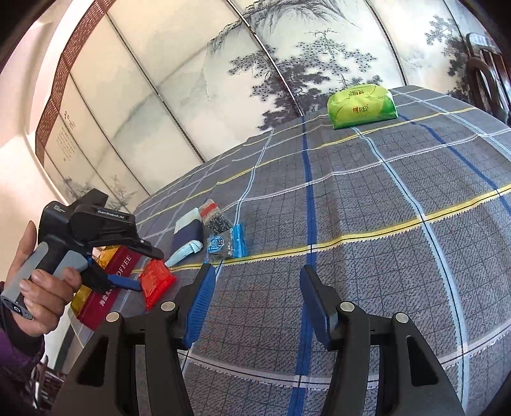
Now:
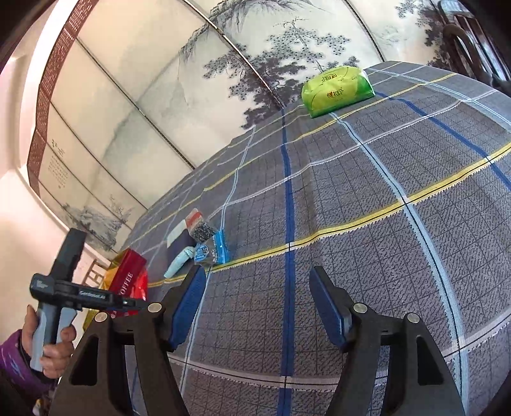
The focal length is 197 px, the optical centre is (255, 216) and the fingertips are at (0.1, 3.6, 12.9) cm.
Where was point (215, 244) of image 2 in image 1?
[232, 237]
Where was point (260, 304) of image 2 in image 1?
[277, 302]
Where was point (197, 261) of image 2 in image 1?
[210, 252]
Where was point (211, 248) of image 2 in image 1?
[226, 241]
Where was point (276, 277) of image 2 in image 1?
[296, 277]
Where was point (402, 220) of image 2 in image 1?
[420, 236]
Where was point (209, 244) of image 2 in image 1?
[225, 236]
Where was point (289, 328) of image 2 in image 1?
[307, 328]
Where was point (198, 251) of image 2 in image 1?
[212, 241]
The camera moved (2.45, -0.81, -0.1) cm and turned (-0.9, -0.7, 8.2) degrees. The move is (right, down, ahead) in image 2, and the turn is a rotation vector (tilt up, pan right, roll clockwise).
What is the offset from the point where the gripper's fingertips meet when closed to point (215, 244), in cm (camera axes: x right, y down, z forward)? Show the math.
Match in image 1: (232, 237)
Lens distortion: small
Without the rotation = (232, 237) rotated by (0.9, 0.7, -8.2) degrees = (237, 237)
Shift in x = 237 − 215 = 22 px
Pixels from centre = 237 − 255 = -18 px
Depth = (focal length × move right − pixels from centre × move ahead) / shift = (197 × 2.45 − (-18) × (-0.1)) / 22 = (482.65 − 1.8) / 22 = 480.85 / 22 = 21.9 cm
Right of the camera ≈ -4.6 cm
Down from the camera ≈ 3.1 cm
Offset = (right, down, depth) − fingertips = (-4.6, 3.1, 21.9) − (0.1, 3.6, 12.9) = (-4.7, -0.5, 9.0) cm
Between the fingers? no
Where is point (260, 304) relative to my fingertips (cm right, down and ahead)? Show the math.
Match in image 1: (277, 302)
Lens distortion: small
Without the rotation = (277, 302) rotated by (0.9, 0.7, -8.2) degrees = (291, 294)
Shift in x = 291 − 260 = 31 px
Pixels from centre = 291 − 255 = 36 px
Depth = (focal length × move right − pixels from centre × move ahead) / shift = (197 × 2.45 − 36 × (-0.1)) / 31 = (482.65 − (-3.6)) / 31 = 486.25 / 31 = 15.7 cm
Right of the camera ≈ 0.4 cm
Down from the camera ≈ 7.5 cm
Offset = (right, down, depth) − fingertips = (0.4, 7.5, 15.7) − (0.1, 3.6, 12.9) = (0.3, 3.9, 2.8) cm
Between the fingers? no
